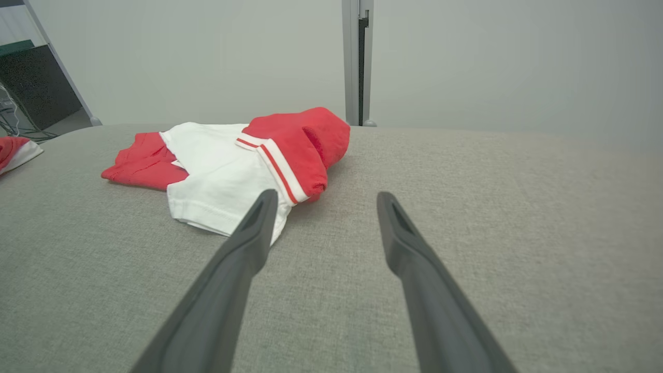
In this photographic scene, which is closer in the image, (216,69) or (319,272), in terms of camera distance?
(319,272)

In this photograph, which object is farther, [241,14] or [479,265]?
[241,14]

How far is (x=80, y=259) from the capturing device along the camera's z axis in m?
0.21

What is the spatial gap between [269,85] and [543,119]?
0.69 m

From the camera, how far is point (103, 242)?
223 mm

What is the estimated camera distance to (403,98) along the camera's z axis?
64.8 centimetres

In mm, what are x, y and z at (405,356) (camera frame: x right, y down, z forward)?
(43, 98, 142)

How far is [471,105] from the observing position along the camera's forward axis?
61.7cm

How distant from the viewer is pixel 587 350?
134 millimetres

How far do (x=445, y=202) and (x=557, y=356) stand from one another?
0.13 m

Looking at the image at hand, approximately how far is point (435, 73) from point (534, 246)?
52.0 cm

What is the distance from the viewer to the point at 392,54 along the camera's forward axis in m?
0.60

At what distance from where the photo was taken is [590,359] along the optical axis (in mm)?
131

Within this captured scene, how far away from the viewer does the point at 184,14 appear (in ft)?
2.09

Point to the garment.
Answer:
(233, 160)

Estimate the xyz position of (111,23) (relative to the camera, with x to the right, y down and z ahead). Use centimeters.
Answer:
(-62.4, -45.8, 69.2)

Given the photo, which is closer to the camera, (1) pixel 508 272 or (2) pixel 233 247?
(2) pixel 233 247

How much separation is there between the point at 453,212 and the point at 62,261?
345mm
